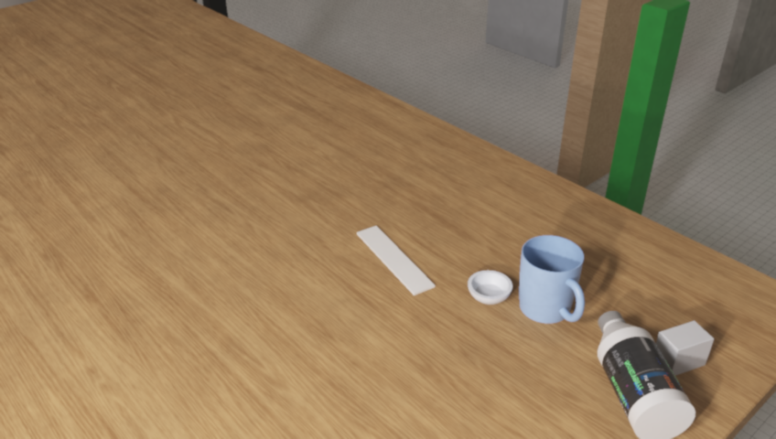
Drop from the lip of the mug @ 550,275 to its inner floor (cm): 8cm
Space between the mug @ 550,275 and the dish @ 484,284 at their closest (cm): 1cm
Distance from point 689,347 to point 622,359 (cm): 9cm
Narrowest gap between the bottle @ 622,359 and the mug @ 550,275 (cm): 2cm
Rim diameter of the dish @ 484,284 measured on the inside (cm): 5cm
